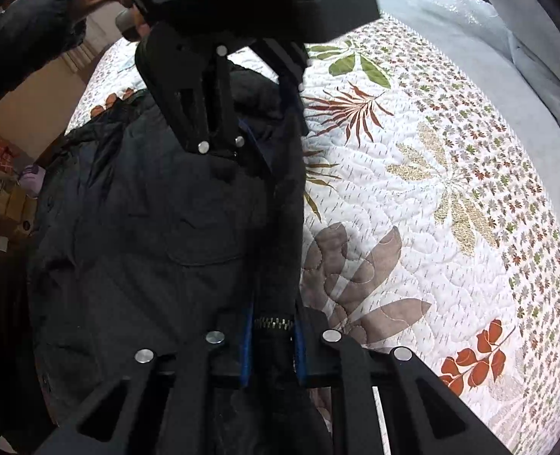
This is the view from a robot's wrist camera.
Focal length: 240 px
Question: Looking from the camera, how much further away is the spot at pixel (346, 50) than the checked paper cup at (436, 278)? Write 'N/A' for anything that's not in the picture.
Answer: N/A

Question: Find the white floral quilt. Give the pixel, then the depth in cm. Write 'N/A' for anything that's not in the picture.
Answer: (424, 201), 18.2 centimetres

